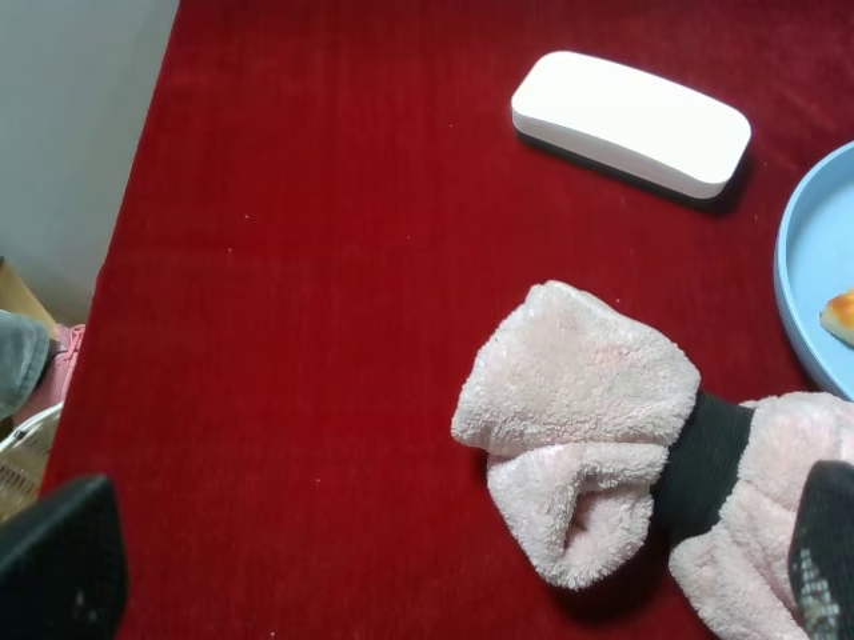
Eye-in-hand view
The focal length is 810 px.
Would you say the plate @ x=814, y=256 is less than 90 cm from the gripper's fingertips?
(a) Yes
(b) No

a

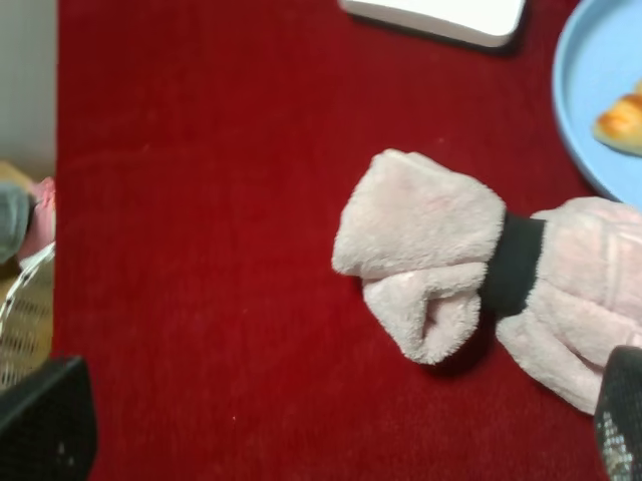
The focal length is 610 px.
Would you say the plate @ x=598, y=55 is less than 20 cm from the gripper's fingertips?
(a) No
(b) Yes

a

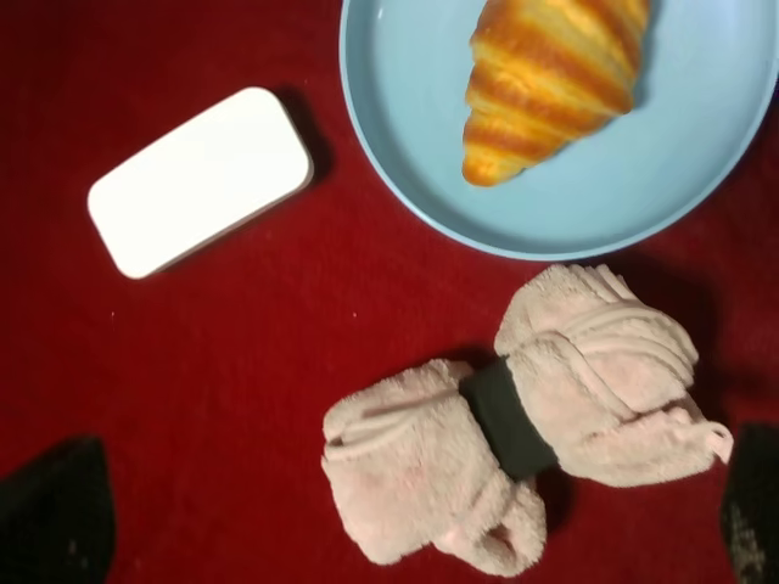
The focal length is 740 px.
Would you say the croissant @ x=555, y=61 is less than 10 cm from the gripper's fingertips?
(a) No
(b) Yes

a

